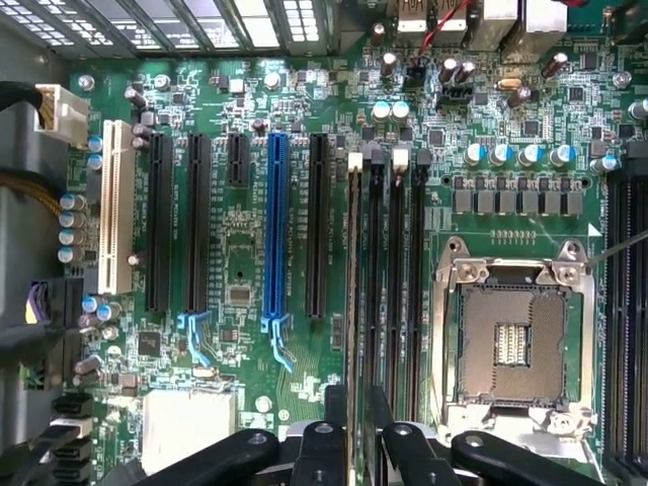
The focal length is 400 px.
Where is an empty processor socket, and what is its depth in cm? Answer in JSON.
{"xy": [509, 345], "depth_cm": 19.4}
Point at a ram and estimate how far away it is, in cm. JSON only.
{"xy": [353, 304], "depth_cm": 19.7}
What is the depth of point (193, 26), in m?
0.18
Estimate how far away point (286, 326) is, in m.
0.20
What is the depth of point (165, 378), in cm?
20.7
